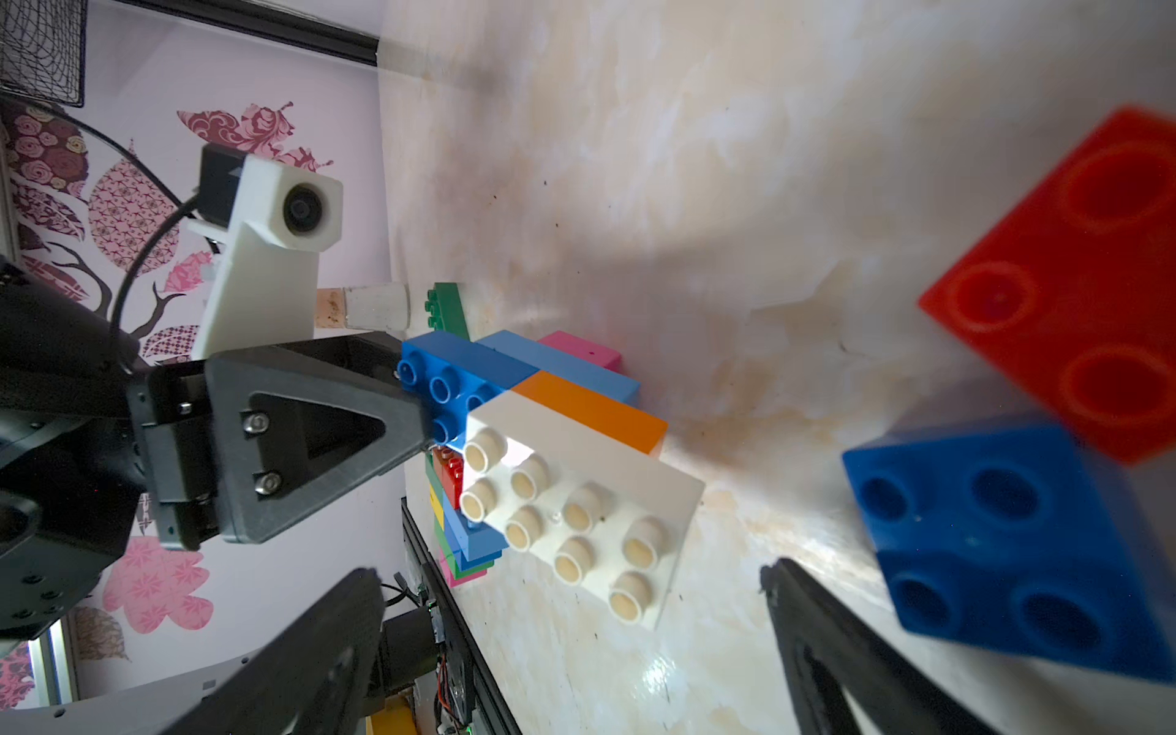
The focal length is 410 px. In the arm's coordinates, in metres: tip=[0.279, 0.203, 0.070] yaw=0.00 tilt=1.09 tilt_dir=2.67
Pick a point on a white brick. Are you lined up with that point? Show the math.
White brick: pixel (573, 509)
Where the gripper would land if lowered vertically: (609, 579)
Error right in the image ≈ -0.008 m
Error up in the image ≈ 0.015 m
Image right, in the arm's axes = (cos(yaw), sin(yaw)) = (cos(0.00), sin(0.00)) = (1.000, 0.000)
Image up, in the arm's axes = (-sin(yaw), cos(yaw)) = (0.000, 1.000)
Move = error right · image right + error up · image up = -0.008 · (1.000, 0.000) + 0.015 · (0.000, 1.000) = (-0.008, 0.015) m
Target = tip + move = (0.279, 0.203) + (-0.008, 0.015) = (0.271, 0.218) m
Length of the move = √((-0.008)² + 0.015²) = 0.017 m
Lined up (within 0.02 m)? 0.017 < 0.02, so yes
